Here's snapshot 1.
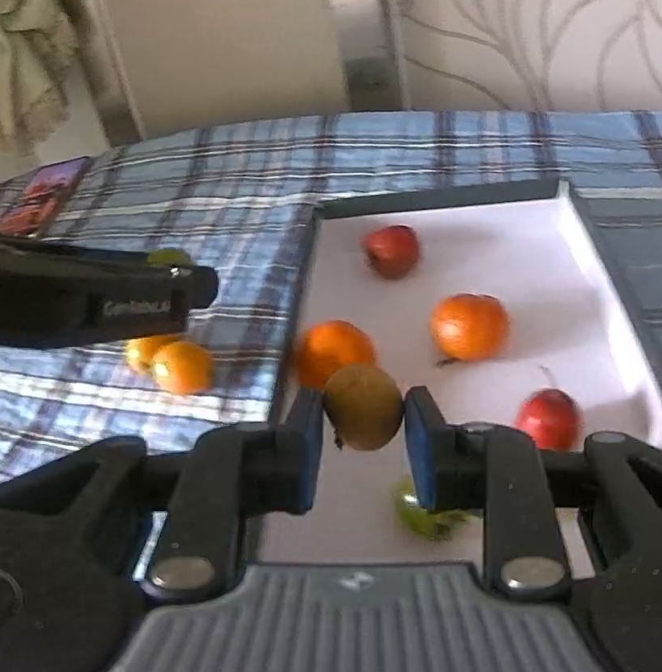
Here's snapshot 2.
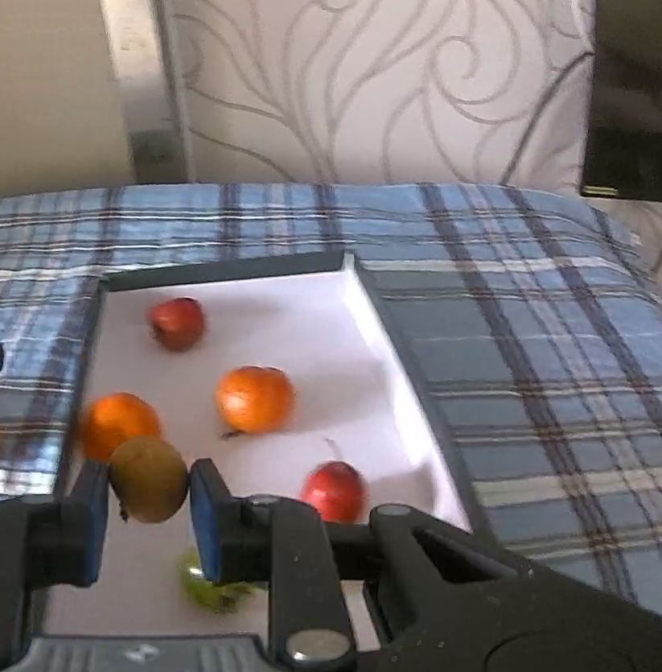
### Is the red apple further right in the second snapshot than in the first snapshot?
no

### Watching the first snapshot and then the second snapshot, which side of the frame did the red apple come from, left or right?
right

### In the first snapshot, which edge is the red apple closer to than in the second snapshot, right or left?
right

